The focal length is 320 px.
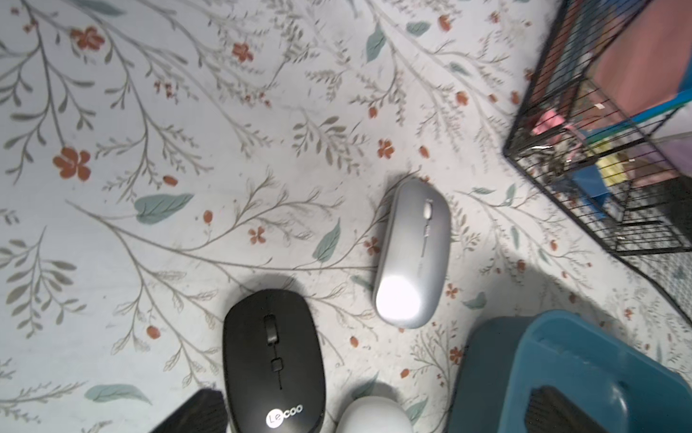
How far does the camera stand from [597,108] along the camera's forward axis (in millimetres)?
293

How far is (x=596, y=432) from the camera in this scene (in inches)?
2.65

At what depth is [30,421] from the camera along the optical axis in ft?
0.59

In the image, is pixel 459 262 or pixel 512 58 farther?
pixel 512 58

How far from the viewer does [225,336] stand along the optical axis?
197 mm

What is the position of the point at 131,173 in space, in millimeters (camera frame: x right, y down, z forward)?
(-133, -25, 213)

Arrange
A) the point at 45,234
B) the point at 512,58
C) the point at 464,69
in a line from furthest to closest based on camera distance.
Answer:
1. the point at 512,58
2. the point at 464,69
3. the point at 45,234

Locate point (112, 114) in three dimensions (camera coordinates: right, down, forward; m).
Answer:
(-0.146, -0.060, 0.215)

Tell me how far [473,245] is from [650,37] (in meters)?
0.29

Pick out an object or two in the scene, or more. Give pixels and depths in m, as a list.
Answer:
- black Lecoo mouse [275,370]: 0.193 m

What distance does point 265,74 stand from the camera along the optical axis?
251mm

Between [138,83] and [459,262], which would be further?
[459,262]

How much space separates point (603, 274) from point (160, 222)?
438mm

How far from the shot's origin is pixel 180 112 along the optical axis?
0.23 meters

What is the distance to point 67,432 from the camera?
7.22 inches

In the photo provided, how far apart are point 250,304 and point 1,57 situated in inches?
7.68

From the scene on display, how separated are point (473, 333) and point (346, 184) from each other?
16.8cm

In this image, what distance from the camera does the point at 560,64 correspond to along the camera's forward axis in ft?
1.07
